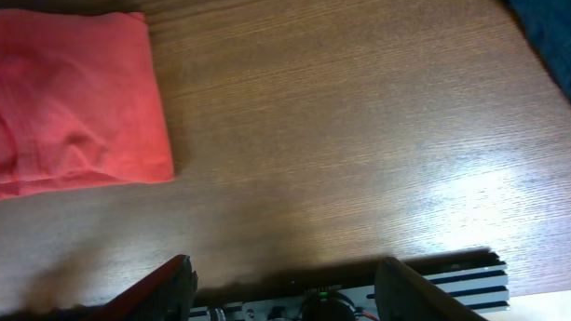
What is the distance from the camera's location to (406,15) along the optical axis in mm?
290

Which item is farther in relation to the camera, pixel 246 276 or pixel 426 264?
pixel 246 276

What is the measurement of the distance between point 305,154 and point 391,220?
12.4cm

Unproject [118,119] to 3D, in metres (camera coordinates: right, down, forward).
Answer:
(-0.173, -0.042, 0.311)

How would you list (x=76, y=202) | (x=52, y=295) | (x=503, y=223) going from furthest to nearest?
1. (x=52, y=295)
2. (x=76, y=202)
3. (x=503, y=223)

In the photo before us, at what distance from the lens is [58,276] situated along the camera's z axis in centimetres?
41.1

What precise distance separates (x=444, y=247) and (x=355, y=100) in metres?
0.198

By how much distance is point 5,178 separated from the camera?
0.350 meters

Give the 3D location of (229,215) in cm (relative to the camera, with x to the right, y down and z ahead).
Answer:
(-6.7, 6.6, 36.2)

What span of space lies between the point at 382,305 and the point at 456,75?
28.1 cm

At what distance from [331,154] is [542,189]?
0.743 ft

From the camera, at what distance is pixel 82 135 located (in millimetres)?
311

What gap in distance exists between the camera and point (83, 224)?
0.386 metres

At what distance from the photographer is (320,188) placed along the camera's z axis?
0.342 metres

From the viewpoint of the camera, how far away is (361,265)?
362 millimetres

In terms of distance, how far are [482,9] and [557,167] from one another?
0.180 meters

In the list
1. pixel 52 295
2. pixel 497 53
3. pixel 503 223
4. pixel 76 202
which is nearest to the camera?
pixel 497 53

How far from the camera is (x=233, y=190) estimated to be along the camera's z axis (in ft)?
1.159

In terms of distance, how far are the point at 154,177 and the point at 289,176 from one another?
0.496 feet

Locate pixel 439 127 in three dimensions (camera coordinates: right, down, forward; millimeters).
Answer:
(160, -34, 314)

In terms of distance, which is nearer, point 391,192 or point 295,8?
point 295,8

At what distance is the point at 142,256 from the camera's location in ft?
1.275

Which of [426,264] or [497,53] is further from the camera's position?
[426,264]
